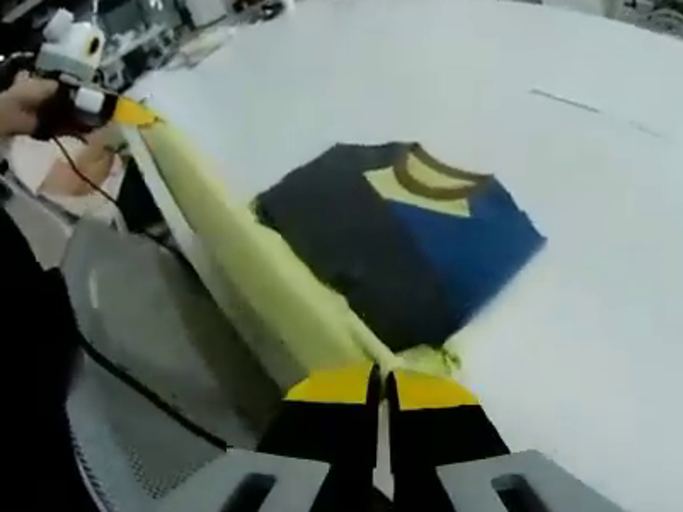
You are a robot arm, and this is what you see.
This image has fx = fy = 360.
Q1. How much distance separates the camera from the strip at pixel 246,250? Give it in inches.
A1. 8.1 in.

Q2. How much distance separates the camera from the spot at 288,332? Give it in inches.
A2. 6.9 in.

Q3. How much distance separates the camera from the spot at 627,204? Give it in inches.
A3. 12.4 in.

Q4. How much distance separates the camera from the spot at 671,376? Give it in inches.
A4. 7.7 in.

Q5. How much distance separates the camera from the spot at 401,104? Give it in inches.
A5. 22.5 in.

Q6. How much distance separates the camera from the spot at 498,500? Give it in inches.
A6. 2.0 in.

